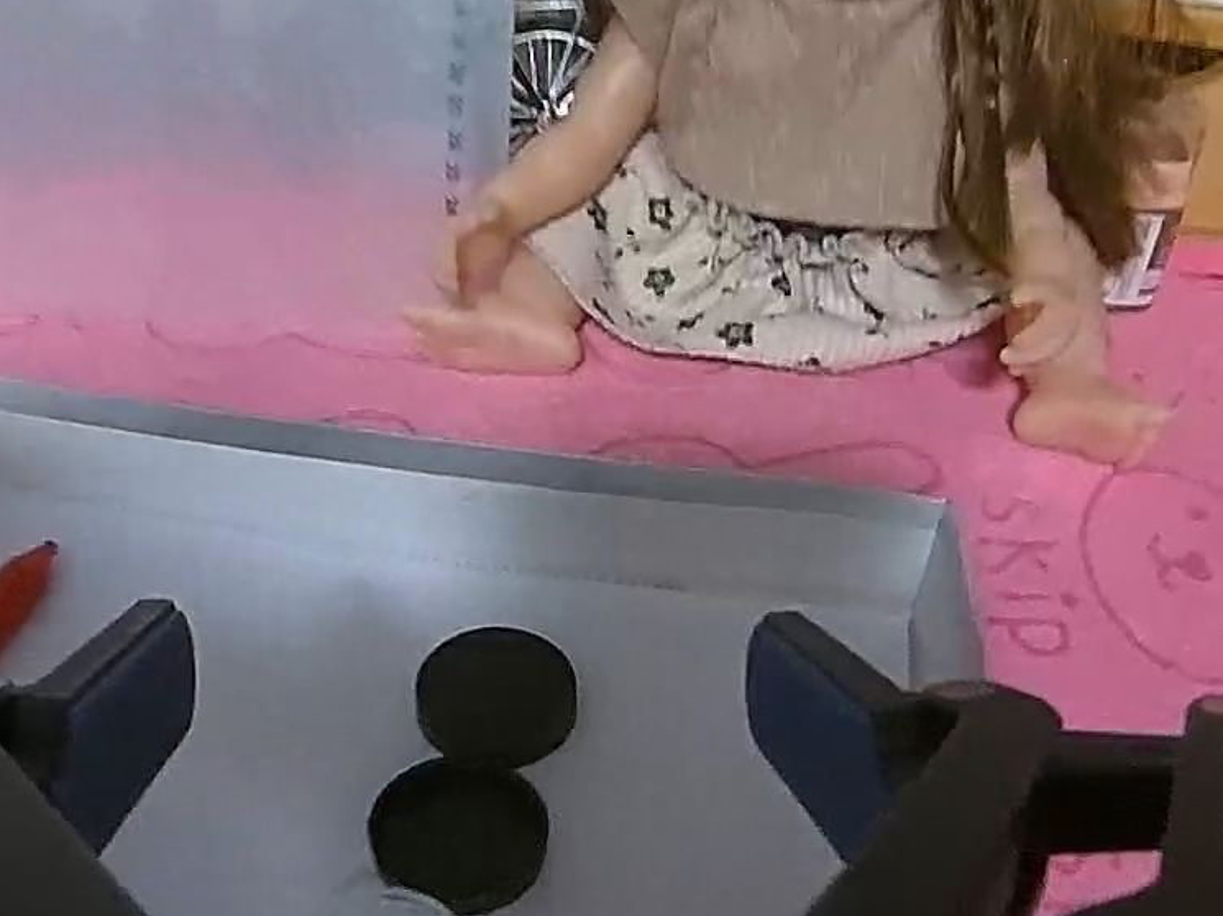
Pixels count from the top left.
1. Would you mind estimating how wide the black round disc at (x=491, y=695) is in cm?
The black round disc at (x=491, y=695) has a width of 3.3 cm.
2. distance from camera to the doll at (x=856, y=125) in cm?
The doll at (x=856, y=125) is at a depth of 33.1 cm.
